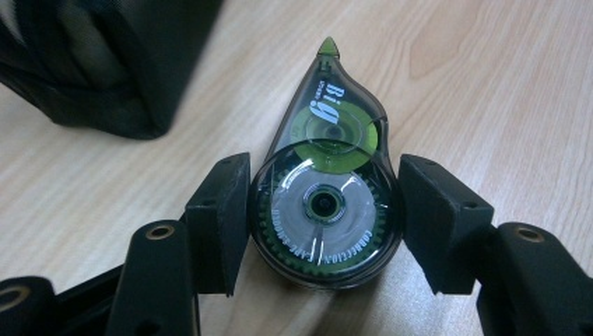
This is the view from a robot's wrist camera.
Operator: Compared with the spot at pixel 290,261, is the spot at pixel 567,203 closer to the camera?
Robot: no
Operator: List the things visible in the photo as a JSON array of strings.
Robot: ["correction tape dispenser", "black gripper fingers", "dark fabric object", "light wood-grain surface"]
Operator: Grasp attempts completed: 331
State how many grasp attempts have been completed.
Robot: 331 grasp attempts have been completed.
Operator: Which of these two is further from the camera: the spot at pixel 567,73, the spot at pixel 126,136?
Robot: the spot at pixel 567,73
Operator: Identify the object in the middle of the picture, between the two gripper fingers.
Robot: It is a correction tape dispenser.
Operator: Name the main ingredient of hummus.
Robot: Chickpeas
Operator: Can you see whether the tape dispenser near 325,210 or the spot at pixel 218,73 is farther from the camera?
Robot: the spot at pixel 218,73
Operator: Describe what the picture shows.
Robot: A black two-fingered gripper is positioned around a translucent dark correction tape dispenser with green parts on a light wood-grain surface, with a dark fabric object nearby.
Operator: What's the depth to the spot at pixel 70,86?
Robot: 0.102 meters
